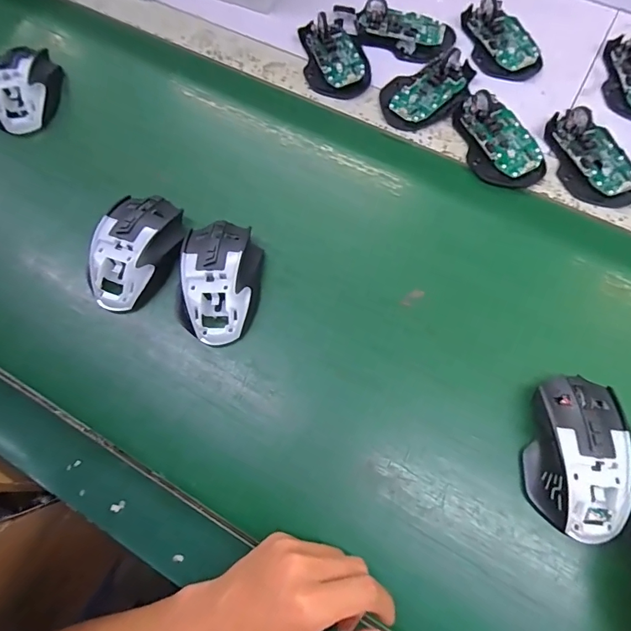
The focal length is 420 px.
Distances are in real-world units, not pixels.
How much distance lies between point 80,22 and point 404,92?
425mm

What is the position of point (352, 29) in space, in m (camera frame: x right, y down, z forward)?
(0.043, -0.337, 0.498)

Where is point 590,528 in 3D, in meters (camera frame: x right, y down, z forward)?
(0.201, 0.156, 0.309)

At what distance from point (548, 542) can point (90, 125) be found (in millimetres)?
679

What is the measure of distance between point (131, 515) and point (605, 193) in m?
0.515

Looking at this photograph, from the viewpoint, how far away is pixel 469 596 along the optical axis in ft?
1.026

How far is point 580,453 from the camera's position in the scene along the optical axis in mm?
301

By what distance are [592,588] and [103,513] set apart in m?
0.369

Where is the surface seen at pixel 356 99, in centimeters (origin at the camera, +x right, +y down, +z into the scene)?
(4.5, -24.1, 47.2)

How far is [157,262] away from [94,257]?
0.056 meters

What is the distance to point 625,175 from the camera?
0.415 m

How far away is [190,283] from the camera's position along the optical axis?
36.5 cm

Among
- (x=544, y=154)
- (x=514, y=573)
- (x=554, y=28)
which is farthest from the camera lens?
(x=554, y=28)

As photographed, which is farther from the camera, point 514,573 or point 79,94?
point 79,94

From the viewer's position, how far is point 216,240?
1.253 feet

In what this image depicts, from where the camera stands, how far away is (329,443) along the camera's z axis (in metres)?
0.462

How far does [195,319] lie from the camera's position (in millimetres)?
367

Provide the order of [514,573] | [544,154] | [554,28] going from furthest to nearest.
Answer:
[554,28] → [544,154] → [514,573]

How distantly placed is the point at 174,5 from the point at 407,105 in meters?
0.333

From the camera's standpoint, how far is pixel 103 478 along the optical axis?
341mm

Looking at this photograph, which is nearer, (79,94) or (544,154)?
(544,154)

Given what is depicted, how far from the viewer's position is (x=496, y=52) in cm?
48.0

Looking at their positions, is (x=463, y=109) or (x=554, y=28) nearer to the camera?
(x=463, y=109)
